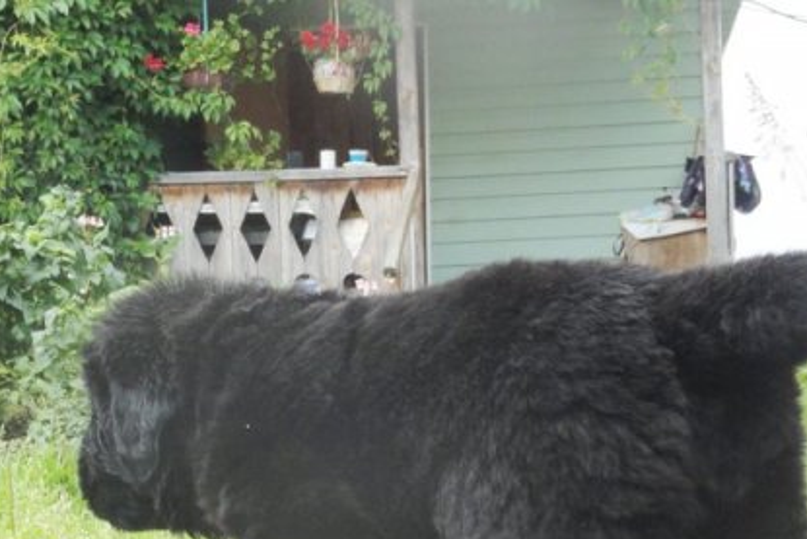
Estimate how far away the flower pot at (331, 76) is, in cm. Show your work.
Edge pixels: (312, 76), (356, 76)
Actual size ~ 35.3 cm
Size in the image = 356 - 312 = 44 px
Focal length ~ 1760 px
Distance from the camera = focal length * actual size / size in the image = 1760 * 35.3 / 44 = 1412.0 cm
